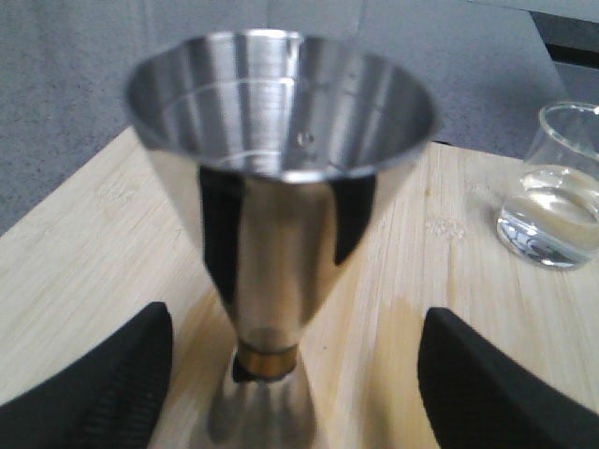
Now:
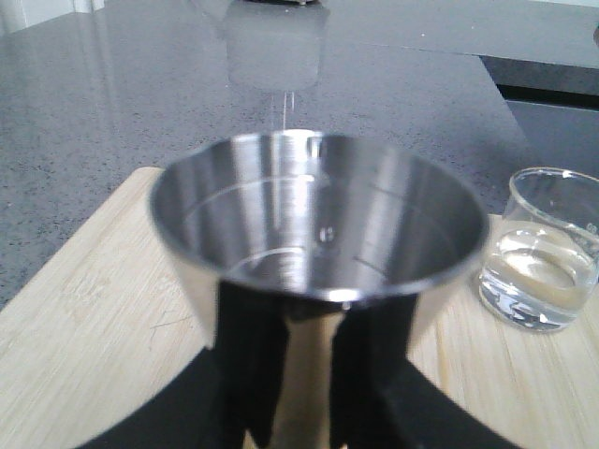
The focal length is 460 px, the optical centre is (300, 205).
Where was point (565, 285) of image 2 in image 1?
[586, 222]
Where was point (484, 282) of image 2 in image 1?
[502, 221]
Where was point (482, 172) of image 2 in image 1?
[517, 124]
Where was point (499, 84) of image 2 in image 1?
[548, 43]
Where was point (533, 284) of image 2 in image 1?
[553, 222]
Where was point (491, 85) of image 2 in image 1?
[538, 41]
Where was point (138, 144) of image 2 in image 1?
hidden
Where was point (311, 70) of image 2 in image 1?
[350, 14]
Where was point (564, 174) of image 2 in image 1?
[596, 110]
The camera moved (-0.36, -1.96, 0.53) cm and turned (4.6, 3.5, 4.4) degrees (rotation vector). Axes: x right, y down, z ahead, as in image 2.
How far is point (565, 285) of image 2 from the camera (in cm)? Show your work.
Match in image 1: (586, 222)
Lens distortion: small
Corrected for the turn = (586, 222) rotated by (-4.6, -3.5, -4.4) degrees = (551, 238)
Disparity in y = 238 - 285 = -47 px
Pixels from centre = 238 - 205 = 33 px
Depth = (focal length · move down - pixels from centre · move ahead) / disparity = (460 · (-1.96) - 33 · 0.53) / (-47) = (-901.6 - 17.49) / (-47) = -919.09 / (-47) = 19.6 cm
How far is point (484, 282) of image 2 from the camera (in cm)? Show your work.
Match in image 1: (502, 221)
Lens distortion: small
Corrected for the turn = (502, 221) rotated by (-4.6, -3.5, -4.4) degrees = (472, 243)
Disparity in y = 243 - 282 = -39 px
Pixels from centre = 243 - 205 = 38 px
Depth = (focal length · move down - pixels from centre · move ahead) / disparity = (460 · (-1.96) - 38 · 0.53) / (-39) = (-901.6 - 20.14) / (-39) = -921.74 / (-39) = 23.6 cm
